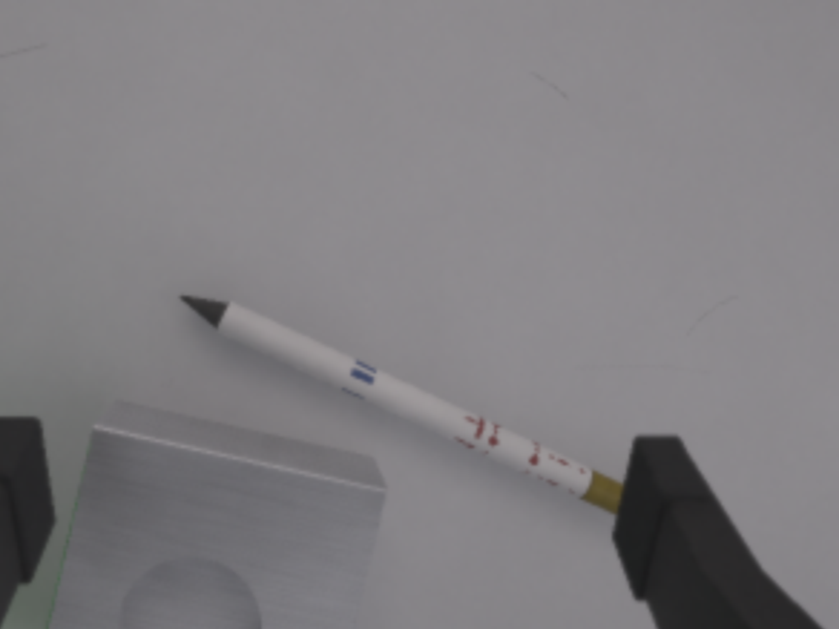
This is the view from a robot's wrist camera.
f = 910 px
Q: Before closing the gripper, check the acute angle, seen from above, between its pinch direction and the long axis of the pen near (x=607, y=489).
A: about 24°
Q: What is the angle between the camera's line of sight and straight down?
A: about 11°
